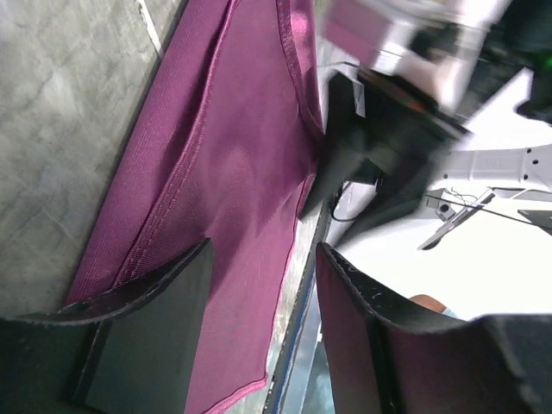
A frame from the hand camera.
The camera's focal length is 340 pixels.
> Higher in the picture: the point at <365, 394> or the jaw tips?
The jaw tips.
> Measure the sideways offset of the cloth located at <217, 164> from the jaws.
1.9 centimeters left.
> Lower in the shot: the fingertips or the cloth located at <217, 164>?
The fingertips.
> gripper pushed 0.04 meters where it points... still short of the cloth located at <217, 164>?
No.
